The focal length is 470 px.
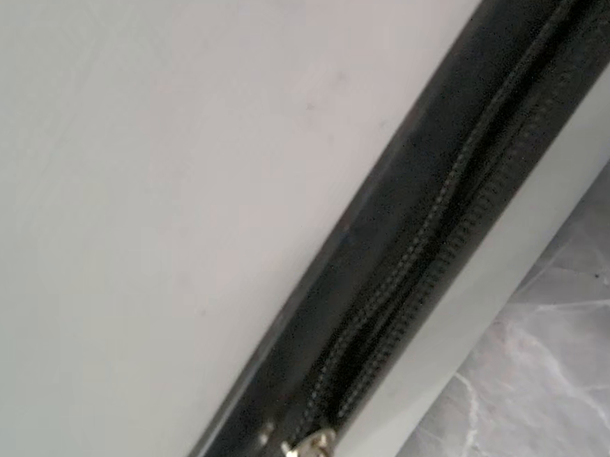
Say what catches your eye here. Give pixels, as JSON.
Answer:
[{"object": "black zipper band", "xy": [470, 195]}]

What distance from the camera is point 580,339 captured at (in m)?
0.175

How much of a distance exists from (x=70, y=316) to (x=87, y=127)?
0.022 m

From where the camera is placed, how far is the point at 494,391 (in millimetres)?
191

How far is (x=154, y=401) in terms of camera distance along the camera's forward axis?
70 millimetres

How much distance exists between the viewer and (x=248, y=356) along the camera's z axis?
0.075 meters

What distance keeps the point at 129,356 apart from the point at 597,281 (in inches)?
7.02

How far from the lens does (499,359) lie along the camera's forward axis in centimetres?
19.3

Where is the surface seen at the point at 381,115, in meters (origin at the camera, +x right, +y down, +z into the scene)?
(0.011, -0.014, 0.064)

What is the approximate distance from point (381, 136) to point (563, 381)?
0.521 ft

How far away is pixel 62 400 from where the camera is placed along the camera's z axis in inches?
2.47

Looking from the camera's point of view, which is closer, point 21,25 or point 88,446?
point 21,25

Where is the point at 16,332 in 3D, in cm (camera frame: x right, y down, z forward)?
(-3.3, 1.2, 5.6)

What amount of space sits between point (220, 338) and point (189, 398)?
12mm

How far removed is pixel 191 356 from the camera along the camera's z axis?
69 millimetres

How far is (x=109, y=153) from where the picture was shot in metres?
0.051

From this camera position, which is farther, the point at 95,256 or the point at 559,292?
the point at 559,292

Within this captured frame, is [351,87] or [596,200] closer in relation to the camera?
[351,87]
